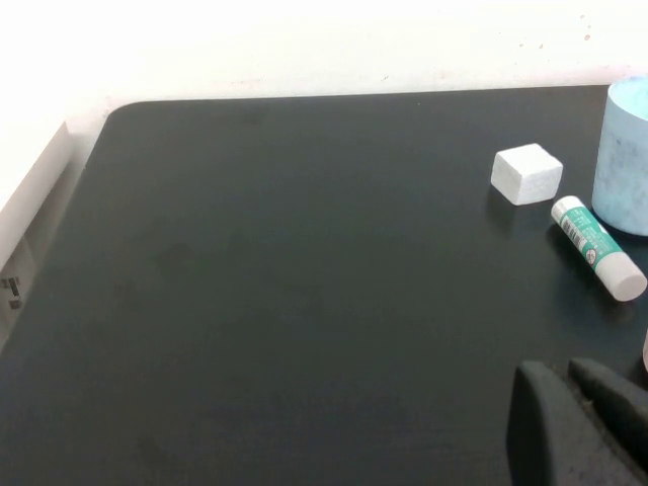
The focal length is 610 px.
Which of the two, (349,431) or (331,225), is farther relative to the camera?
(331,225)

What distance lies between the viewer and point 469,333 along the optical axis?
0.347 m

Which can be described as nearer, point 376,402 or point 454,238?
point 376,402

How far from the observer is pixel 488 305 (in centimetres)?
36.5

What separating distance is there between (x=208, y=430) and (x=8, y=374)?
115 mm

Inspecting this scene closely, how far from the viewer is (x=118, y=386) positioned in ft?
1.046

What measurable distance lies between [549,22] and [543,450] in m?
0.586

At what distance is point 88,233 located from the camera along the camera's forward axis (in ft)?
1.398

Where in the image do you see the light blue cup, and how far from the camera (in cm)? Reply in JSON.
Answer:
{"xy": [626, 156], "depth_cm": 38.8}

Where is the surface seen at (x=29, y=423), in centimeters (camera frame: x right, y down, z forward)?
(-14.3, 8.4, 30.1)

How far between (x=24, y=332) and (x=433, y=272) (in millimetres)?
243

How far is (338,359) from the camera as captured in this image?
332mm

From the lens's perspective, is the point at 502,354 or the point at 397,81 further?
the point at 397,81

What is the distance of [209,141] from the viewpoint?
532mm

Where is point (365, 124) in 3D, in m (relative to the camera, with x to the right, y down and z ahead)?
(0.035, -0.114, 0.559)

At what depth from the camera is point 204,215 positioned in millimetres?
442

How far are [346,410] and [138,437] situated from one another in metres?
0.100

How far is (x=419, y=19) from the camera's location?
579 mm
